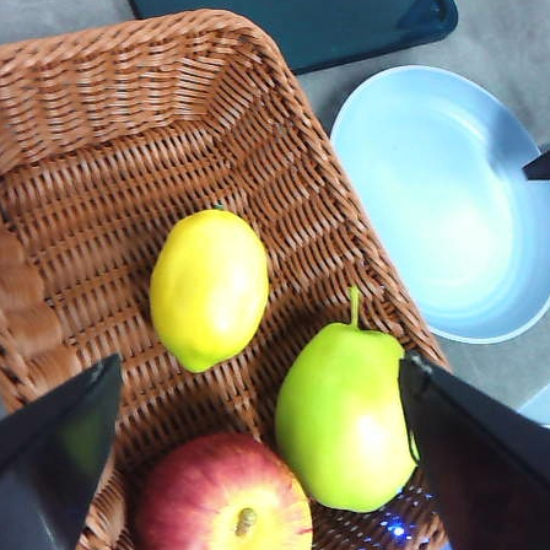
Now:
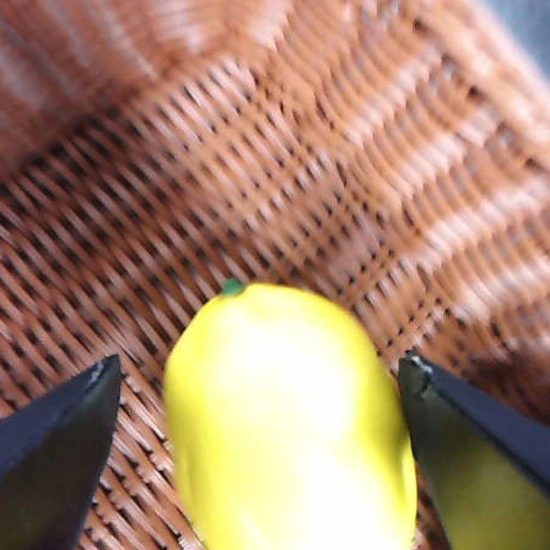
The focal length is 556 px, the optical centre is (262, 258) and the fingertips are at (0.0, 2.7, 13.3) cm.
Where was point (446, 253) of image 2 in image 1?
[293, 249]
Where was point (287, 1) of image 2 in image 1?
[243, 108]
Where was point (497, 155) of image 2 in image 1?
[323, 197]
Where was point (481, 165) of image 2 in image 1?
[316, 202]
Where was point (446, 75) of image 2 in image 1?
[307, 157]
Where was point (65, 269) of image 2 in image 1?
[97, 205]
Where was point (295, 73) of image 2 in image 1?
[237, 144]
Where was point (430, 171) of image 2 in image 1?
[293, 203]
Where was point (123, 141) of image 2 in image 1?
[142, 151]
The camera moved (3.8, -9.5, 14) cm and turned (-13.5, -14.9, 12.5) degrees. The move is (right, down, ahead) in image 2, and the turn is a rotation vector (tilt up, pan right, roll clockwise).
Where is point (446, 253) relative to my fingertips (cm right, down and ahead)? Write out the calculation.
Same point in image 1: (293, 249)
Lens distortion: small
With the camera's turn undone = (293, 249) rotated by (13.5, 14.9, -12.5) degrees = (429, 87)
Disparity in y = 87 - 253 = -166 px
Pixels from centre = 87 - 258 = -171 px
Depth = (focal length * move down - pixels from centre * move ahead) / disparity = (556 * (-9.5) - (-171) * 14) / (-166) = (-5282 - (-2394)) / (-166) = -2888 / (-166) = 17.4 cm
Right of the camera = (x - centre x) * depth / focal length = (446 - 262) * 17.4 / 556 = 5.8 cm
Down from the camera = (y - centre y) * depth / focal length = (253 - 258) * 17.4 / 556 = -0.2 cm
From the fingertips = (right, down, depth) - fingertips = (5.8, -0.2, 17.4) - (0.0, 2.7, 13.3) = (5.8, -2.9, 4.1) cm
Would closing now pinch that exact spot? no
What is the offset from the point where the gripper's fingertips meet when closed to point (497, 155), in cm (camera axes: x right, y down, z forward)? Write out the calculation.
Same point in image 1: (323, 197)
Lens distortion: small
With the camera's turn undone = (323, 197) rotated by (13.5, 14.9, -12.5) degrees = (453, 19)
Disparity in y = 19 - 155 = -136 px
Pixels from centre = 19 - 258 = -239 px
Depth = (focal length * move down - pixels from centre * move ahead) / disparity = (556 * (-9.5) - (-239) * 14) / (-136) = (-5282 - (-3346)) / (-136) = -1936 / (-136) = 14.2 cm
Right of the camera = (x - centre x) * depth / focal length = (497 - 262) * 14.2 / 556 = 6.0 cm
Down from the camera = (y - centre y) * depth / focal length = (155 - 258) * 14.2 / 556 = -2.6 cm
From the fingertips = (right, down, depth) - fingertips = (6.0, -2.6, 14.2) - (0.0, 2.7, 13.3) = (6.0, -5.3, 0.9) cm
Would closing now pinch that exact spot? no
